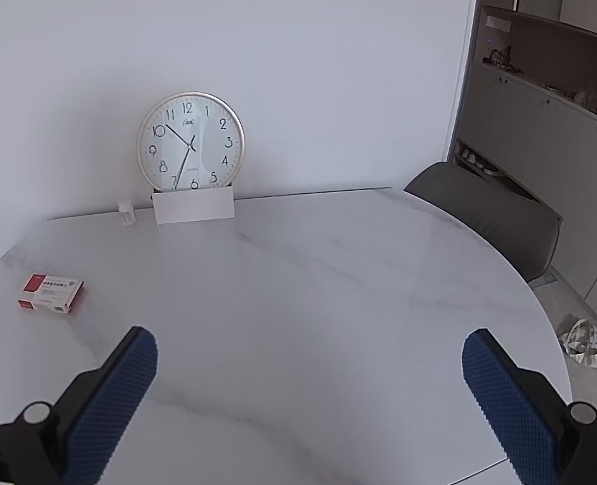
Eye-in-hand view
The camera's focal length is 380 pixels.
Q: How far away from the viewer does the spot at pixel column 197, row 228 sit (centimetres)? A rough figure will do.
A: 86 centimeters
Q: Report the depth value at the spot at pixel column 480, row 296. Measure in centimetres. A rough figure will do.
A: 71 centimeters
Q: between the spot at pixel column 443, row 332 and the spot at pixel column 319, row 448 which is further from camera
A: the spot at pixel column 443, row 332
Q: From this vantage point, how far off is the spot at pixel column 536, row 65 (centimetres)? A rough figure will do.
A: 196 centimeters
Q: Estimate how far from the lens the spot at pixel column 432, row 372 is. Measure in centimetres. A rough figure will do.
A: 57 centimeters
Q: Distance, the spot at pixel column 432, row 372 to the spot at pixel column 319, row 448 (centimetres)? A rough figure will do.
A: 23 centimeters
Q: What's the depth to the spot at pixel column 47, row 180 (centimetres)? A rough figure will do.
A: 80 centimeters
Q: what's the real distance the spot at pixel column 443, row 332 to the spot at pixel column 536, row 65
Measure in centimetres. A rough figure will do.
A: 230 centimeters
